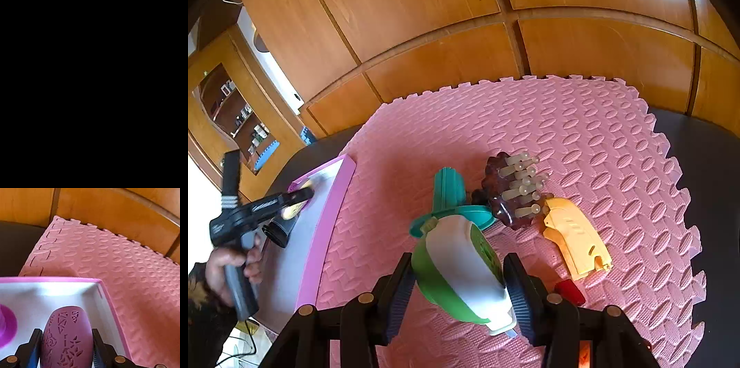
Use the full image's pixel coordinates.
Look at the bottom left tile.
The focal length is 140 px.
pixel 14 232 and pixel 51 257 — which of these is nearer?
pixel 51 257

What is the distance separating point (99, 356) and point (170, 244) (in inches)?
17.32

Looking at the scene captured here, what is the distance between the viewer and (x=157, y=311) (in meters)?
0.234

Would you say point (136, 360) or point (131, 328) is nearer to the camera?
point (136, 360)

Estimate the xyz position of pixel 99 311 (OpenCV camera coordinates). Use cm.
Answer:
(1.3, 4.2, 17.5)

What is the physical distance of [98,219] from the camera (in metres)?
0.371

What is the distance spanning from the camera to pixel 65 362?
7.9 cm

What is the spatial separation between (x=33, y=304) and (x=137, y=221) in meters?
0.350

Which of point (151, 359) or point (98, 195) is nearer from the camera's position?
point (151, 359)

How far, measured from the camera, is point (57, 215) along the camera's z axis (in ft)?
1.200

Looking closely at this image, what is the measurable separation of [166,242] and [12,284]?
0.440m

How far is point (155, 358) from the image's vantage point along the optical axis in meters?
0.168

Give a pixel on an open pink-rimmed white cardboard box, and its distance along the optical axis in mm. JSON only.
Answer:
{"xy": [24, 280], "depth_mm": 147}

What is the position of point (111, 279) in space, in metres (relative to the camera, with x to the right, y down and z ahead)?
(0.038, 0.002, 0.246)

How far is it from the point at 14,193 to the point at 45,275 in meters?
0.301

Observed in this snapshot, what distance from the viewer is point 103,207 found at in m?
0.346

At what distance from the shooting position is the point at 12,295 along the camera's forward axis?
14.9cm

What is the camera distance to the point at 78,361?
80mm
